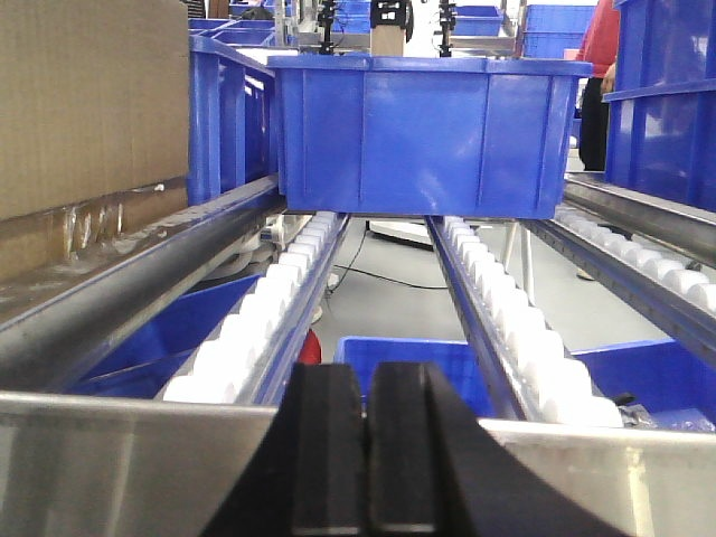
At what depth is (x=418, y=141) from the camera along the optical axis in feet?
2.08

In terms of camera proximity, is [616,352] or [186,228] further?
[616,352]

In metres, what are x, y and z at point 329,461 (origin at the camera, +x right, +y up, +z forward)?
(-0.004, -0.030, 0.079)

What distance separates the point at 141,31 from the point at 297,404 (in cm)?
42.1

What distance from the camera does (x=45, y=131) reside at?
33.3 cm

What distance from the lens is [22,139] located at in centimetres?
31.4

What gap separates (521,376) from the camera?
279 millimetres

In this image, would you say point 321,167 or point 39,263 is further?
point 321,167

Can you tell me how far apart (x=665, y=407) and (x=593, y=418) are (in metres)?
0.89

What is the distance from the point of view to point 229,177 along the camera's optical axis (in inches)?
25.89

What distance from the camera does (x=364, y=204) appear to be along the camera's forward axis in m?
0.66

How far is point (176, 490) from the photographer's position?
0.540 ft

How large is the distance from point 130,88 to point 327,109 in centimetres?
24.9

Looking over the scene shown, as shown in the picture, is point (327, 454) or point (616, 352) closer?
point (327, 454)

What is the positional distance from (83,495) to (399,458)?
125 millimetres

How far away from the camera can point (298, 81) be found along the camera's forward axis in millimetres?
620

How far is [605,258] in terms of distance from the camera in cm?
51.3

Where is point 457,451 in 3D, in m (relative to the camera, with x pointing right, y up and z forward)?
(0.014, -0.029, 0.079)

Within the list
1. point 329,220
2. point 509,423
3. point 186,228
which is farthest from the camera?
point 329,220

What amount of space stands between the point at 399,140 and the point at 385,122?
26 mm

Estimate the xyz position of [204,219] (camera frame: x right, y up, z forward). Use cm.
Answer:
(-13.2, 2.6, 48.1)

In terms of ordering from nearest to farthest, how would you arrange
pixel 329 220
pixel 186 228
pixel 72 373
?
pixel 72 373 < pixel 186 228 < pixel 329 220

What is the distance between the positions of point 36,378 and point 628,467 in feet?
0.84
